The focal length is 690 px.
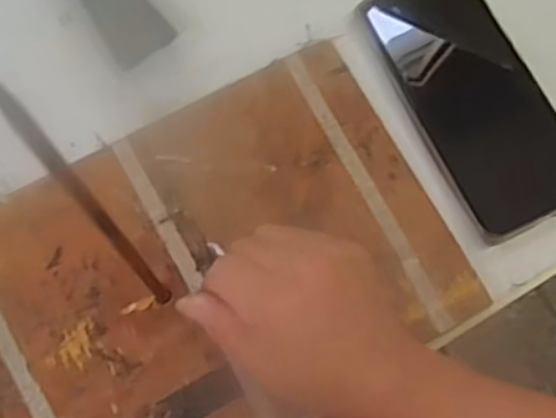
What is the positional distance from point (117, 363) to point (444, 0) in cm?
28.2

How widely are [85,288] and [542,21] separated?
31.1 cm

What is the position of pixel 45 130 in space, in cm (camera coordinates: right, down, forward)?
(-13.3, -4.4, 39.6)

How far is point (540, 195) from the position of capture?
392mm

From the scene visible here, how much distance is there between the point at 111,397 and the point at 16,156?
0.485ft

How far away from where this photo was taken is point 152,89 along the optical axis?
0.405 metres

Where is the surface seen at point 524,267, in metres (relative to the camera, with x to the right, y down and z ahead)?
(0.139, 0.033, 0.390)

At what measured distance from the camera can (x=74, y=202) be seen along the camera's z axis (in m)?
0.373

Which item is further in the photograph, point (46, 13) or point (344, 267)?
point (46, 13)

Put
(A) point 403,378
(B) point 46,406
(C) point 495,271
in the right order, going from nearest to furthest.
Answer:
(A) point 403,378 < (B) point 46,406 < (C) point 495,271

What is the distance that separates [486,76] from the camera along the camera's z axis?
1.331ft

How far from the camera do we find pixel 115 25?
1.349ft

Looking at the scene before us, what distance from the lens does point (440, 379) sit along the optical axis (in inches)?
12.08

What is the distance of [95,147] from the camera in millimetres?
395

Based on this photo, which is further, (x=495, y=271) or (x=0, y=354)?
(x=495, y=271)

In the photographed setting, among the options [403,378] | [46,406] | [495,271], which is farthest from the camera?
[495,271]

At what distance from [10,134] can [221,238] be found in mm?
137

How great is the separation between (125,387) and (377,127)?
0.644 feet

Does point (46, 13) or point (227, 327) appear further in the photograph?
point (46, 13)

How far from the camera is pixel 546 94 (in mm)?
408

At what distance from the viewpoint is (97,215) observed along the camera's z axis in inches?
14.58

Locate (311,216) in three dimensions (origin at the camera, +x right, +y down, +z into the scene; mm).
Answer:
(18, 4, 378)

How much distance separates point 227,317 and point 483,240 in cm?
15.7
